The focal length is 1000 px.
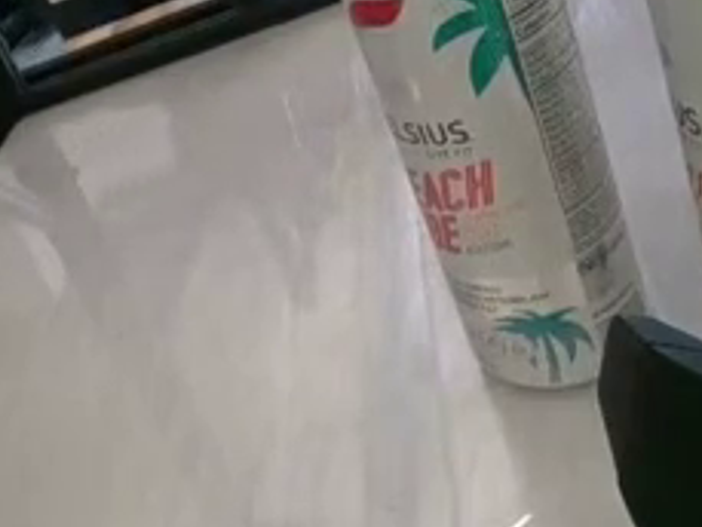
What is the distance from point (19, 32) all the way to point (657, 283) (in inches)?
24.21

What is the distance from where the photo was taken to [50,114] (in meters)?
0.779

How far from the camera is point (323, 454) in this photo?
0.359 m

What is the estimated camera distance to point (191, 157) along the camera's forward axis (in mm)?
613

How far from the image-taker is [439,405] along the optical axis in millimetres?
362

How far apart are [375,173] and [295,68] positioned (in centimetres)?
18.4

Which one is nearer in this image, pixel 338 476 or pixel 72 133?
pixel 338 476

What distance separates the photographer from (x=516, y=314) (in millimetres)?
328

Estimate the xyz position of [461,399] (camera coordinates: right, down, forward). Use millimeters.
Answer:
(36, 47, 362)

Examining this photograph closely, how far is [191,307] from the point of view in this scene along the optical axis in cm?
47.0

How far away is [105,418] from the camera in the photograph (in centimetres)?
41.9

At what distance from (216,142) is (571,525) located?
0.377 metres

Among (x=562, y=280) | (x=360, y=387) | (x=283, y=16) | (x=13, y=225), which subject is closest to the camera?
(x=562, y=280)

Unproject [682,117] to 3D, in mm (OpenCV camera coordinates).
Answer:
(80, -36, 261)

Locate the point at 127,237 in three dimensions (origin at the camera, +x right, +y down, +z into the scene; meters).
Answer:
(-0.128, -0.015, 0.554)

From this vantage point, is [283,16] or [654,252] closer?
[654,252]

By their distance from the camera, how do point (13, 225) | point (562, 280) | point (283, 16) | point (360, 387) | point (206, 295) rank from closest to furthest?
point (562, 280) < point (360, 387) < point (206, 295) < point (13, 225) < point (283, 16)

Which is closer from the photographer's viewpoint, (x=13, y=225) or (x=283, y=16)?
(x=13, y=225)

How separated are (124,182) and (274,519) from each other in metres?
0.331

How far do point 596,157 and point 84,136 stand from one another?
488 millimetres

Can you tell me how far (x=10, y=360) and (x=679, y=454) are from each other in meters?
0.436

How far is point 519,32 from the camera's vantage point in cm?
27.3

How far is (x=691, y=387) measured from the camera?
96 millimetres
